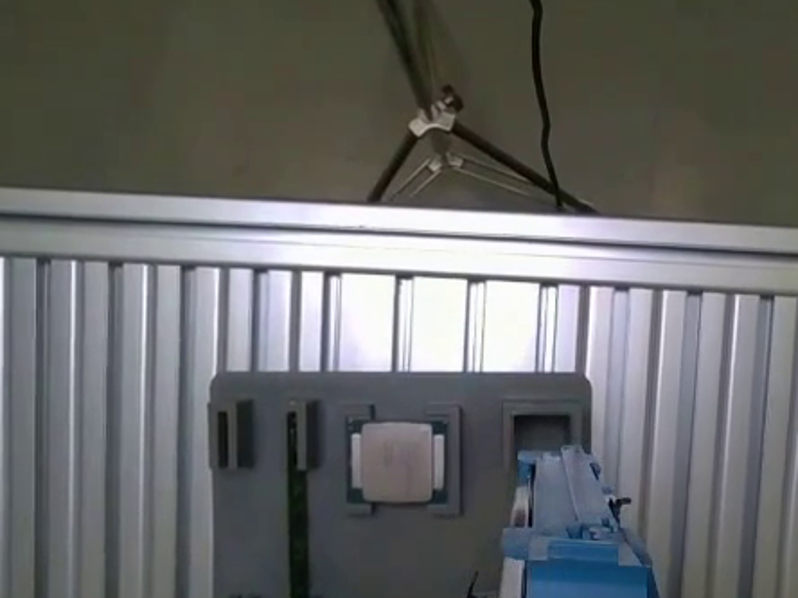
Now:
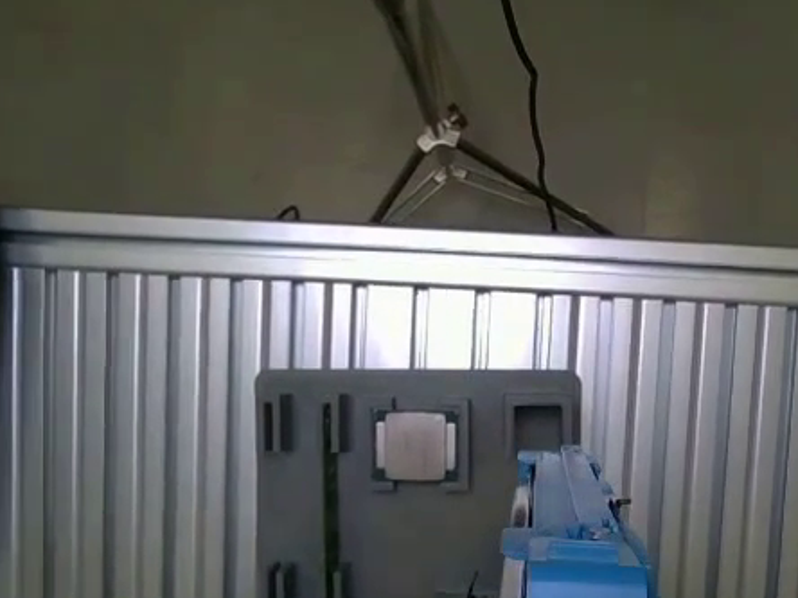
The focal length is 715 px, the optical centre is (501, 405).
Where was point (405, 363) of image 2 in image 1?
[386, 365]
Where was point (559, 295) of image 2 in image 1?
[566, 285]
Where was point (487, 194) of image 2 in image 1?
[487, 185]
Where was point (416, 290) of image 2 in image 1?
[398, 279]
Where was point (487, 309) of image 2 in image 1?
[482, 302]
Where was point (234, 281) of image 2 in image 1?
[186, 268]
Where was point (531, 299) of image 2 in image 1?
[532, 289]
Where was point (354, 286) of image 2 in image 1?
[326, 274]
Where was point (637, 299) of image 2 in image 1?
[656, 289]
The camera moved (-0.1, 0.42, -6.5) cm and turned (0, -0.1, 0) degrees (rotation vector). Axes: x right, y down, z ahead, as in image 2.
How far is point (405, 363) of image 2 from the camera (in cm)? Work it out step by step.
Same point in image 1: (386, 365)
Lens distortion: small
Without the rotation = (386, 365) rotated by (0, 0.1, 0) degrees = (387, 365)
Shift in x = 387 - 405 = -18 px
Pixels from centre = 387 - 501 = -114 px
Depth = (focal length * move right - pixels from centre * move ahead) / shift = (715 * (-0.1) - (-114) * (-6.5)) / (-18) = (-71.5 - 741) / (-18) = -812.5 / (-18) = 45.1 cm
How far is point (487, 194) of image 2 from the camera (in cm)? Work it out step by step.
Same point in image 1: (487, 185)
Lens distortion: small
Without the rotation = (487, 185) rotated by (0, 0.1, 0) degrees = (488, 185)
Shift in y = 185 - 194 = -9 px, too small to triangulate
Depth by eye ~ 117.1 cm
